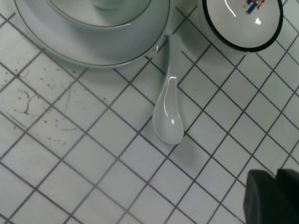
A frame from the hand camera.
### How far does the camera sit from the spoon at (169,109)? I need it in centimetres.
Around 35.7 centimetres.

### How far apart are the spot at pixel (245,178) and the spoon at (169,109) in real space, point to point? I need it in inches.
I get 6.0 inches.

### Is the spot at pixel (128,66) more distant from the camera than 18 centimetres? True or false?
true

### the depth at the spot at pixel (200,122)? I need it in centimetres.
That's 37.9 centimetres.

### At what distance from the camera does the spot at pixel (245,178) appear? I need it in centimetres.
The depth is 39.4 centimetres.

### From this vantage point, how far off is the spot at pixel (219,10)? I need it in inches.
Looks like 15.0 inches.

